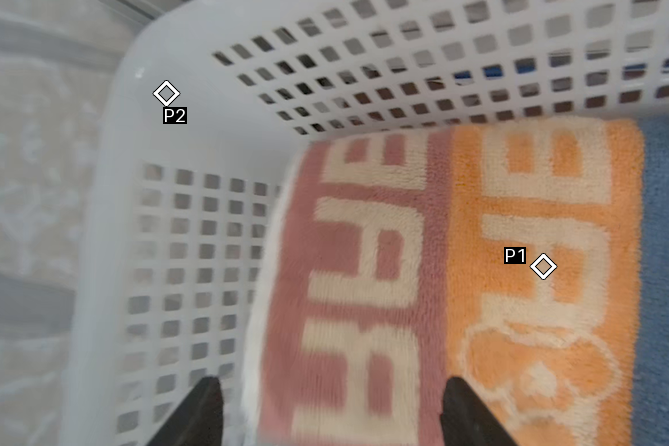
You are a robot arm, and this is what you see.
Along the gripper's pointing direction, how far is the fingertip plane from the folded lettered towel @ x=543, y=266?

~50mm

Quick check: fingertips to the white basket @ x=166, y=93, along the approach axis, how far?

~103mm

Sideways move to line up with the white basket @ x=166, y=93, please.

Left by 69mm

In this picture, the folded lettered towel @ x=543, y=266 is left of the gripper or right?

Right

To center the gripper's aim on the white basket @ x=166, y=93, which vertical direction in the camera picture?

Up

